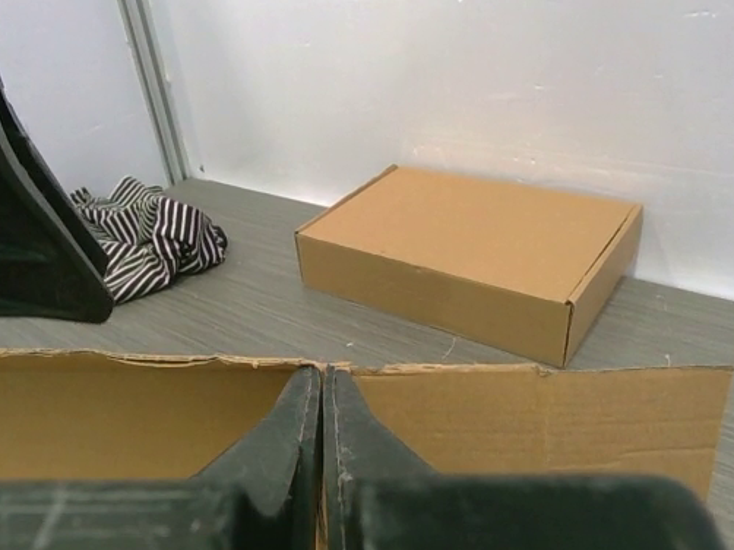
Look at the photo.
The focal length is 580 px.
Along whichever side is longest, how long is the box near <508, 265> in centimeters? Answer: 26.7
Give me the range from the camera to the box near <508, 265>. Give it in centimeters. Answer: 45.3
